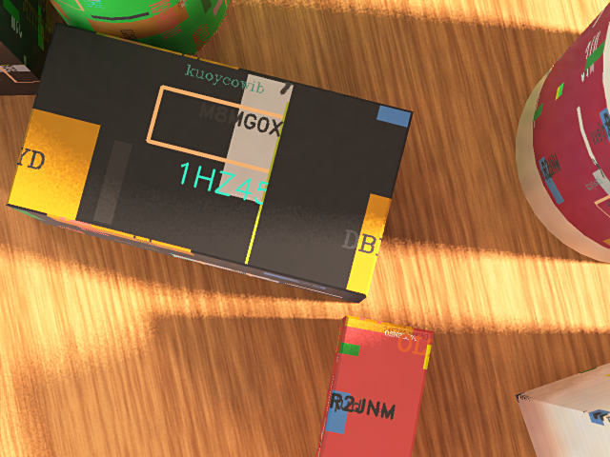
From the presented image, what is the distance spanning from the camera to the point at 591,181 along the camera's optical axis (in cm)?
42.0

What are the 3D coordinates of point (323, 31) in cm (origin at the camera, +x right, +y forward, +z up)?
(0.7, 53.0, 7.6)

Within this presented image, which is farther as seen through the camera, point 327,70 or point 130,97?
point 327,70

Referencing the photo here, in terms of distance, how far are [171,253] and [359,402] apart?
98mm

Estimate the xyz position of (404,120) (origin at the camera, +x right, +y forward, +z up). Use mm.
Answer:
(33, 453, 36)

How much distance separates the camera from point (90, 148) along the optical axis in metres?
0.452

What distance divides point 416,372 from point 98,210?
0.384 feet

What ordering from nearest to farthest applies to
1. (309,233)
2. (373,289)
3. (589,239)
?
1. (309,233)
2. (589,239)
3. (373,289)

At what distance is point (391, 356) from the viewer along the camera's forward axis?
449 millimetres

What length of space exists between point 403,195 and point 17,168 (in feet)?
0.498

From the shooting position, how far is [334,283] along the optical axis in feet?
1.471

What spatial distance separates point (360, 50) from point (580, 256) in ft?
0.380

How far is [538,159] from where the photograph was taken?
0.481 meters

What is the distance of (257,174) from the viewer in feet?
1.481

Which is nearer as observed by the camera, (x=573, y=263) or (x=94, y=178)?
(x=94, y=178)

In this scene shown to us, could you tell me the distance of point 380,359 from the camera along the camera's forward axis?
0.449 meters

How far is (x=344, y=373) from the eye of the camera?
449 millimetres
